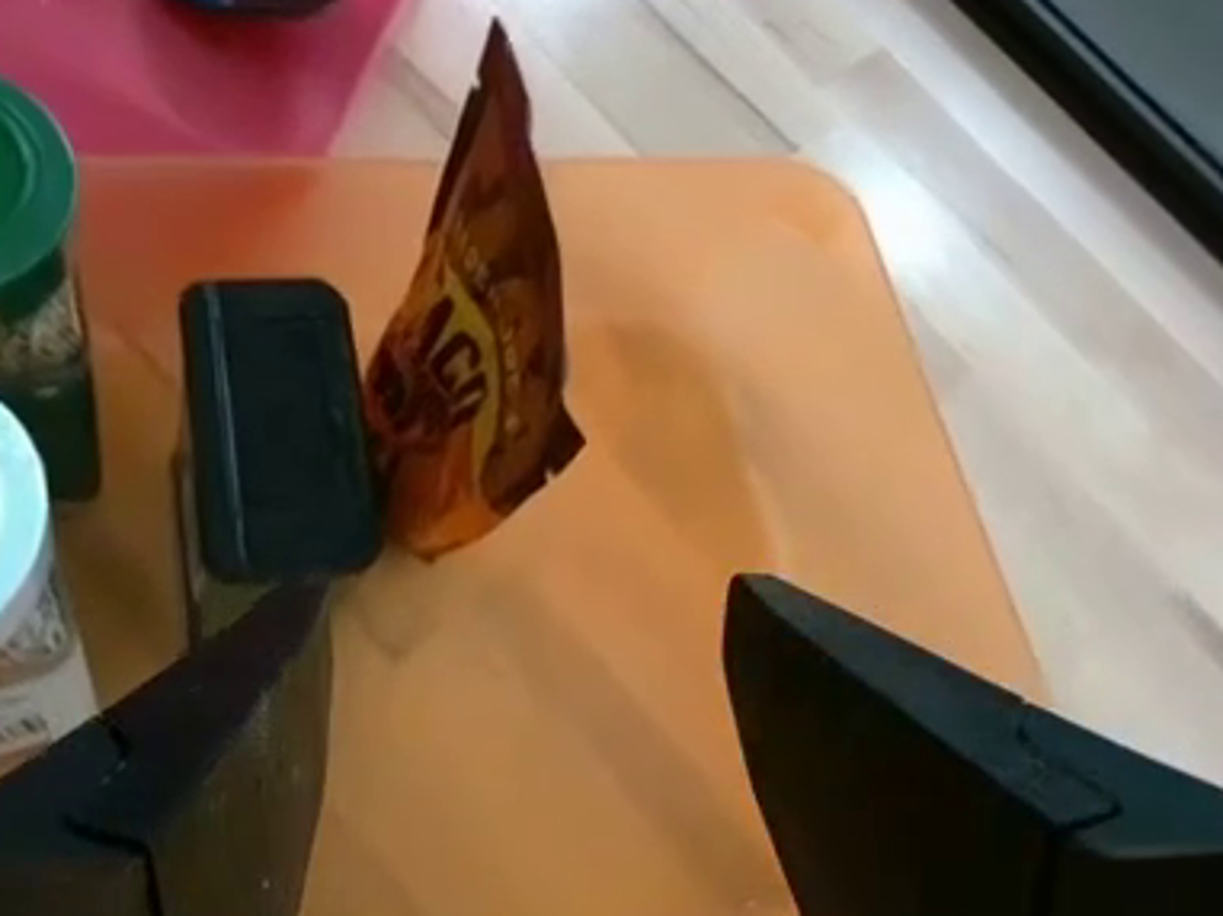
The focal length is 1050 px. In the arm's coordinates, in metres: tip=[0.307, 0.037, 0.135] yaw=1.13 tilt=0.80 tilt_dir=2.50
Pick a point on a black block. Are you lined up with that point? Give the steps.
Black block: pixel (280, 424)
Going straight down, the gripper lands at: (376, 793)
Error right in the picture: about -0.030 m
Error up in the picture: about 0.053 m
Picture right, in the arm's axes = (cos(yaw), sin(yaw)) = (cos(1.13), sin(1.13)) = (0.427, 0.904)
Picture up, in the arm's axes = (-sin(yaw), cos(yaw)) = (-0.904, 0.427)
Move = error right * picture right + error up * picture up = -0.030 * (0.427, 0.904) + 0.053 * (-0.904, 0.427) = (-0.061, -0.004) m
New position = tip + move = (0.307, 0.037) + (-0.061, -0.004) = (0.246, 0.033) m
Length of the move = sqrt((-0.061)^2 + (-0.004)^2) = 0.061 m
Lined up (within 0.02 m)? 0.061 >= 0.02, so no
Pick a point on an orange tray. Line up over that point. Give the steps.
Orange tray: pixel (686, 526)
Going straight down, the gripper lands at: (376, 793)
Error right in the picture: about 0.086 m
Error up in the picture: about 0.076 m
Picture right, in the arm's axes = (cos(yaw), sin(yaw)) = (cos(1.13), sin(1.13)) = (0.427, 0.904)
Picture up, in the arm's axes = (-sin(yaw), cos(yaw)) = (-0.904, 0.427)
Move = error right * picture right + error up * picture up = 0.086 * (0.427, 0.904) + 0.076 * (-0.904, 0.427) = (-0.032, 0.110) m
New position = tip + move = (0.307, 0.037) + (-0.032, 0.110) = (0.275, 0.147) m
Length of the move = sqrt((-0.032)^2 + 0.110^2) = 0.115 m
Lined up to begin with (within 0.02 m)? 0.115 >= 0.02, so no
